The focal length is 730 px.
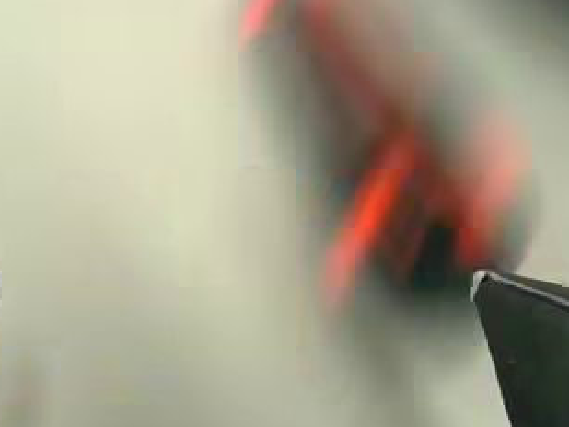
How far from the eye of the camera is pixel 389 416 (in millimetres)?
135

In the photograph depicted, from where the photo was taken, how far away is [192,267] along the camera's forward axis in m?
0.151

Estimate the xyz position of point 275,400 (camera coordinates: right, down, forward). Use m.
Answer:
(-0.002, 0.035, 0.135)

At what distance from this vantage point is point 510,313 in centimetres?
9.9

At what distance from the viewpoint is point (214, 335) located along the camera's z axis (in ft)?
0.464

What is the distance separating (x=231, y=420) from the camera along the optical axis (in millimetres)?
131

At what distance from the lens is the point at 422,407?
13.6cm

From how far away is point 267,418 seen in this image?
13.2 cm

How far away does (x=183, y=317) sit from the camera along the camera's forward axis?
14.3cm

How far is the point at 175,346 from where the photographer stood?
0.138 metres

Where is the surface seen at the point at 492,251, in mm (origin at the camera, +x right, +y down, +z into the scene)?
(39, 7, 146)
